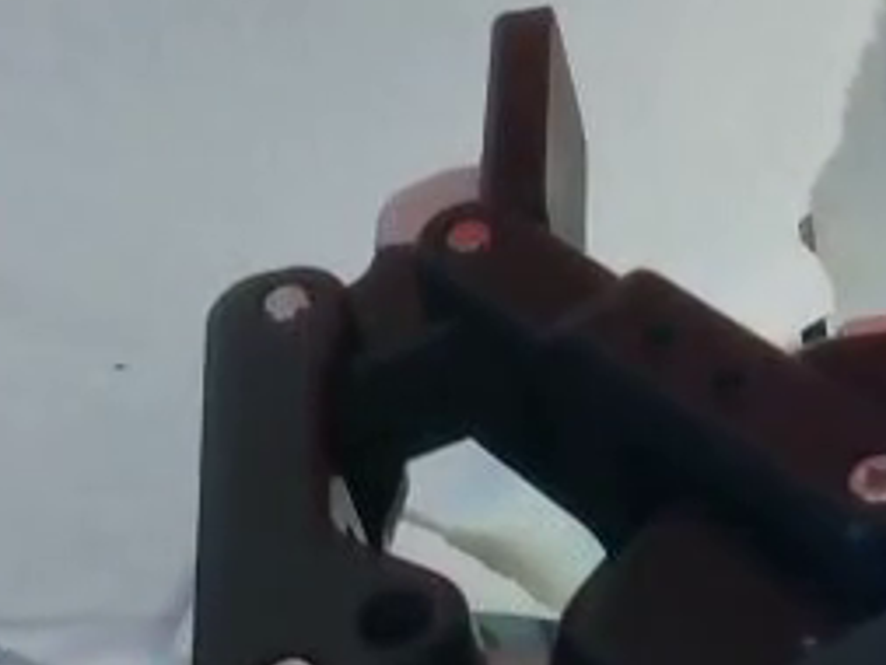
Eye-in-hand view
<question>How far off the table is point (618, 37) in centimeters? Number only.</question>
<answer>0.0</answer>
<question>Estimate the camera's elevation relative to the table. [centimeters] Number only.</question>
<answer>38.0</answer>
